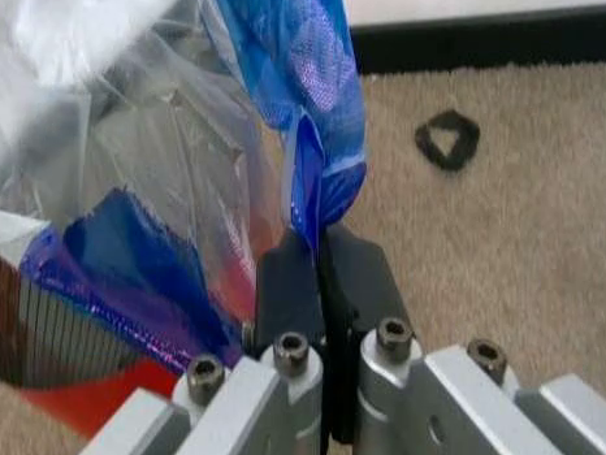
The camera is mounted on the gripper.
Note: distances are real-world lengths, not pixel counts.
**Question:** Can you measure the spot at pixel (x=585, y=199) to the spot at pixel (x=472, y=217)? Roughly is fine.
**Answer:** Somewhere around 98 mm.

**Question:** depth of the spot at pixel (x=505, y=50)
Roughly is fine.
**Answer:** It's about 488 mm away.

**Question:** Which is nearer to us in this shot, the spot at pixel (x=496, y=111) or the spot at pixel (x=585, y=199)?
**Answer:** The spot at pixel (x=585, y=199), by the look of it.

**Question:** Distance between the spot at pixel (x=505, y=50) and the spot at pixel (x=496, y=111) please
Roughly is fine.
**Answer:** The distance is about 59 mm.

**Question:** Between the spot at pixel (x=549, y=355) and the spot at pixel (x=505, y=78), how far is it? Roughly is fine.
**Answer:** 258 mm

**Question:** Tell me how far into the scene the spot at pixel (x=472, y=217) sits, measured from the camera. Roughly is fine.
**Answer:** 409 mm or so.

